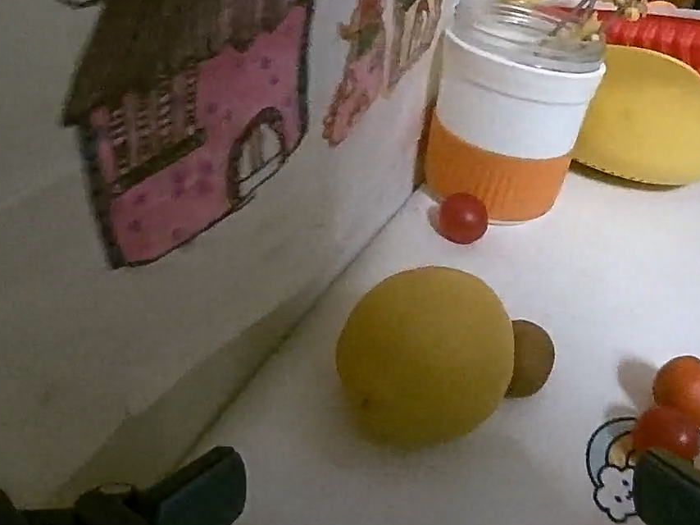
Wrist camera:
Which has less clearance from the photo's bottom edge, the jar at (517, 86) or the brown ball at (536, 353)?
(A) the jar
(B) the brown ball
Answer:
(B)
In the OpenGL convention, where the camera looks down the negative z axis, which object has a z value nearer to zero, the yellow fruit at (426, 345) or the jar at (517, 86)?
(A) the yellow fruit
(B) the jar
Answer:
(A)
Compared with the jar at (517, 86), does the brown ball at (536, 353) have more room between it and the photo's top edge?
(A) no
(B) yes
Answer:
(B)
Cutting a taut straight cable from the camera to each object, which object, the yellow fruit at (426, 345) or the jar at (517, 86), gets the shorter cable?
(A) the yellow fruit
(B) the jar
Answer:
(A)
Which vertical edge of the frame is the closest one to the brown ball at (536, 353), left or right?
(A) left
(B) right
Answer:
(B)
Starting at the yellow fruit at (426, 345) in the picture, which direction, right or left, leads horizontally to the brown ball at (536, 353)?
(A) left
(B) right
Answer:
(B)
